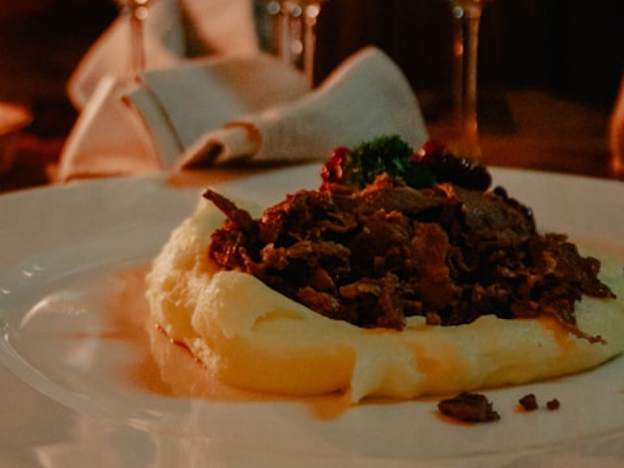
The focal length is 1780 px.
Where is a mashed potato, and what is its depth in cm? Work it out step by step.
Location: (353, 352)
Endpoints: (149, 309), (615, 356)
Span in pixels = √((615 − 149)² + (356 − 309)²) = 468 px
Real span ≈ 14.0 cm
Depth = focal length × real span ÷ span in pixels = 1780 × 14.0 ÷ 468 = 53.2 cm
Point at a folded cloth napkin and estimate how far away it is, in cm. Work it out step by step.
Location: (236, 115)
Endpoints: (69, 136), (414, 94)
Span in pixels = √((414 − 69)² + (136 − 94)²) = 348 px
Real span ≈ 15.7 cm
Depth = focal length × real span ÷ span in pixels = 1780 × 15.7 ÷ 348 = 80.3 cm
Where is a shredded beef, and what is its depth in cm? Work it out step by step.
Location: (407, 254)
Endpoints: (212, 238), (595, 273)
Span in pixels = √((595 − 212)² + (273 − 238)²) = 385 px
Real span ≈ 12.4 cm
Depth = focal length × real span ÷ span in pixels = 1780 × 12.4 ÷ 385 = 57.3 cm
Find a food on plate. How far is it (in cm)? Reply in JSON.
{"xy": [388, 285], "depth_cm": 55.7}
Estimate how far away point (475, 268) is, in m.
0.579
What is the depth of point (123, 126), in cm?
81.6
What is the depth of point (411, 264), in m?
0.566
